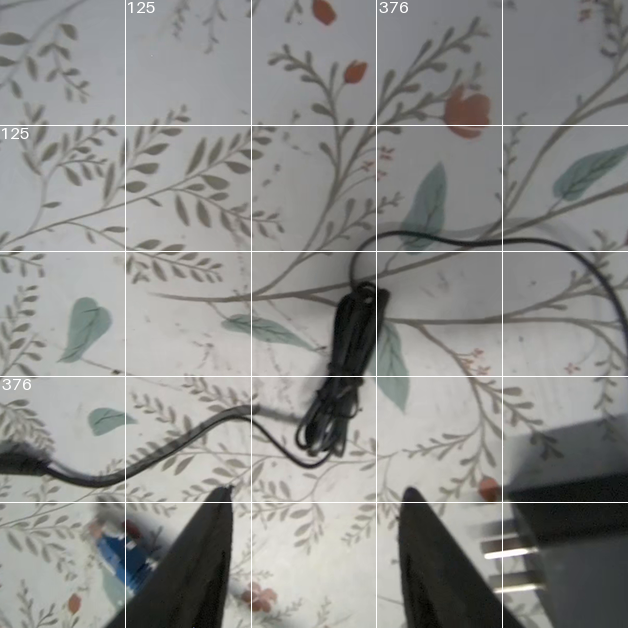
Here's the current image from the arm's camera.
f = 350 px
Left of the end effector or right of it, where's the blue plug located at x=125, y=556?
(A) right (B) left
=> (B) left
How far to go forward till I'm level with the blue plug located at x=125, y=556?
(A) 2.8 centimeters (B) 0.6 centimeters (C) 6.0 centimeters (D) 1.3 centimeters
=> (A) 2.8 centimeters
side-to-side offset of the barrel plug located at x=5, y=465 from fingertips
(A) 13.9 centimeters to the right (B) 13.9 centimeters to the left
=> (B) 13.9 centimeters to the left
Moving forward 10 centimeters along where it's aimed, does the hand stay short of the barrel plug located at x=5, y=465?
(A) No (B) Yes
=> (A) No
